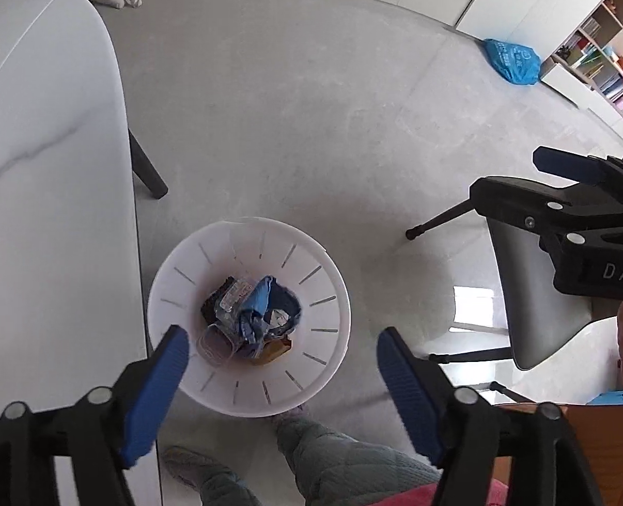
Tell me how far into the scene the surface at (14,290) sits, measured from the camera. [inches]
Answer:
Somewhere near 5.1 in.
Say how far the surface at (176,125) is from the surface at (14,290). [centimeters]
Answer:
The distance is about 101.5 cm.
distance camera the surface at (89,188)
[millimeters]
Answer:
Its depth is about 157 mm.
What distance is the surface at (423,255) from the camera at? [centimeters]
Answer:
105.3 cm.
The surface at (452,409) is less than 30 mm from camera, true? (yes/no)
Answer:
No
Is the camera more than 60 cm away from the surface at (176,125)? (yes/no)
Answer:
Yes
